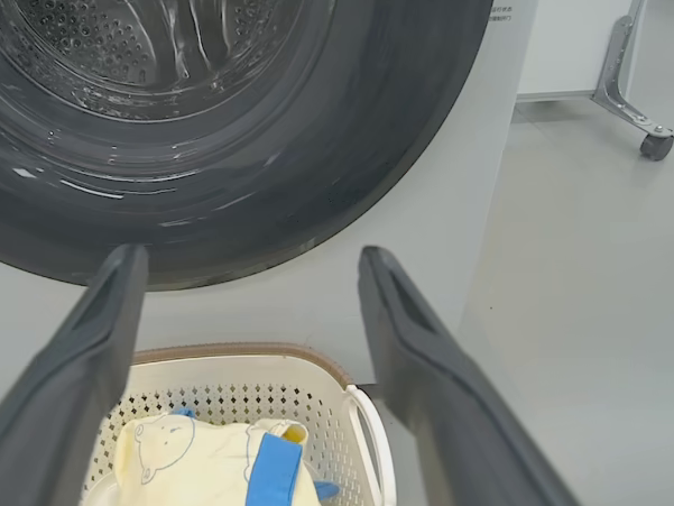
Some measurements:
Query: What is the true 3D distance from the basket near (341, 402) to the point at (341, 126)? Use a full sentence.
Result: The vector from the basket near (341, 402) to the point at (341, 126) has a length of 243 mm.
Query: What is the true 3D distance from the door near (117, 17) to the clothes near (218, 499)? Use a full sentence.
Result: The vector from the door near (117, 17) to the clothes near (218, 499) has a length of 378 mm.
Query: What is the true 3D distance from the point at (16, 475) to the point at (463, 430)? Use a full sentence.
Result: The vector from the point at (16, 475) to the point at (463, 430) has a length of 54 mm.
Query: What is the true 3D distance from the point at (652, 145) to the point at (470, 301)? Use a full sentence.
Result: The vector from the point at (652, 145) to the point at (470, 301) has a length of 604 mm.
Query: What is the true 3D distance from the point at (646, 374) to the point at (553, 414)? Use a full sentence.
Result: The vector from the point at (646, 374) to the point at (553, 414) has a length of 143 mm.
Query: At what distance from the camera does the point at (463, 430) appear? Use a full sentence.
Result: The point at (463, 430) is at a depth of 74 mm.
Query: How far back from the lens is the clothes near (218, 499)? Use a full sentence.
Result: From the look of it, the clothes near (218, 499) are 430 mm from the camera.
Query: How far does the basket near (341, 402) lie from the point of view of this shot? Use a full sentence.
Result: The distance from the camera to the basket near (341, 402) is 504 mm.
